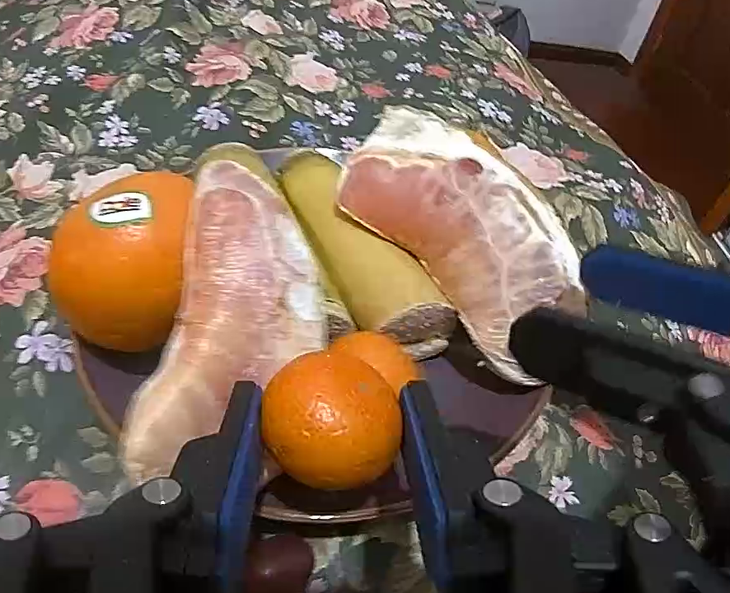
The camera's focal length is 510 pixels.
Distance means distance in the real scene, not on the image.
Prompt: Say how far the spot at (282, 542) is from the spot at (98, 332).
Response: 3.4 inches

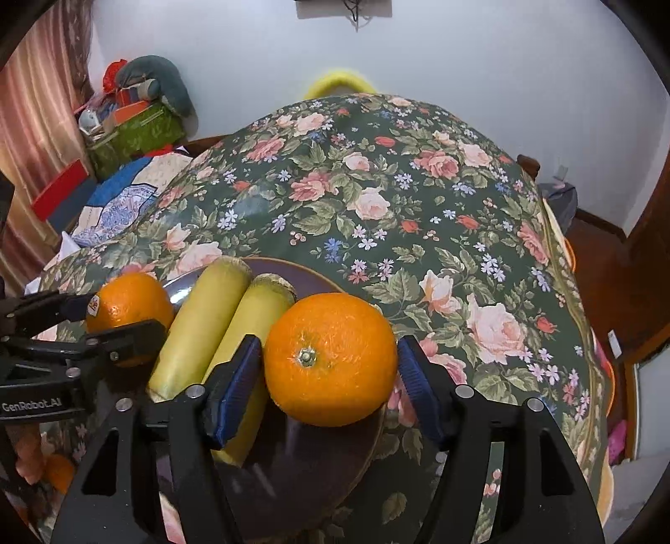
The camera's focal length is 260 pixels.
Prompt: Say how far the spot at (265, 249) is from the spot at (256, 159).
Response: 7.7 inches

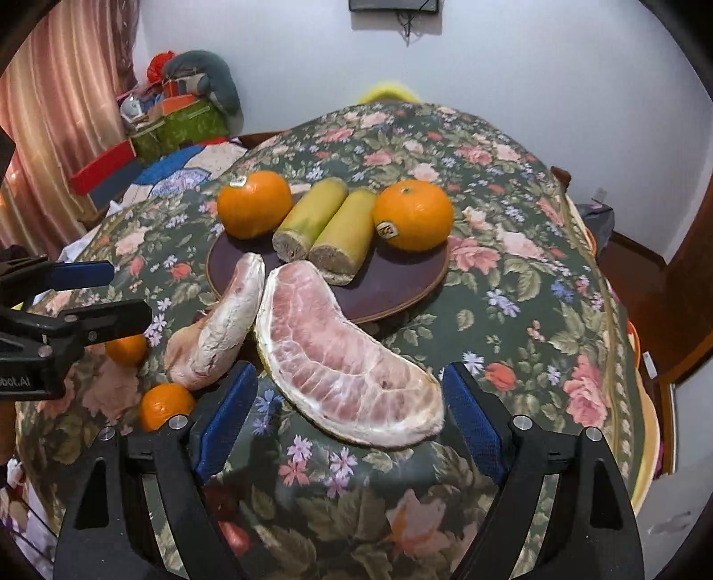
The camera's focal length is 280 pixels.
Prompt: Say how far the spot at (194, 296) is from the spot at (352, 221).
Response: 5.4 inches

